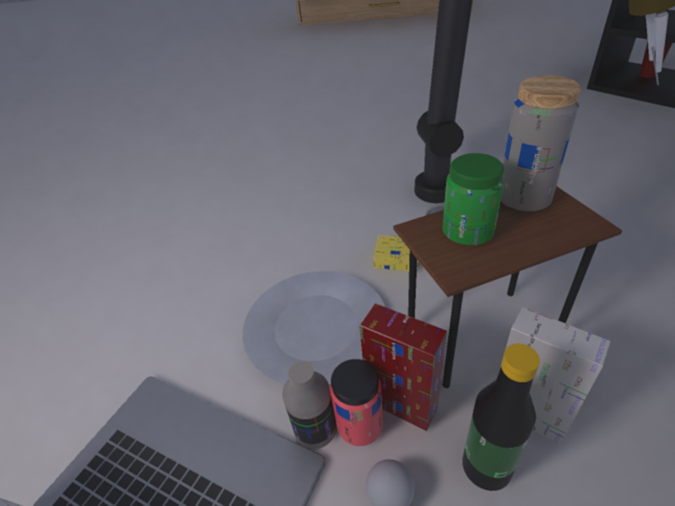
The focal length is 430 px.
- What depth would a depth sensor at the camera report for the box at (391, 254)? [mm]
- 810 millimeters
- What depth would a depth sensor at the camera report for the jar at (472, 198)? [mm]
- 473 millimeters
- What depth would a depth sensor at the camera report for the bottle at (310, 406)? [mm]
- 514 millimeters
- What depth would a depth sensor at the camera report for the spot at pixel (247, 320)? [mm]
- 737 millimeters
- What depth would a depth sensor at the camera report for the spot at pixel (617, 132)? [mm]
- 1120 millimeters
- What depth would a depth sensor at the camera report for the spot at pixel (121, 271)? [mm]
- 887 millimeters
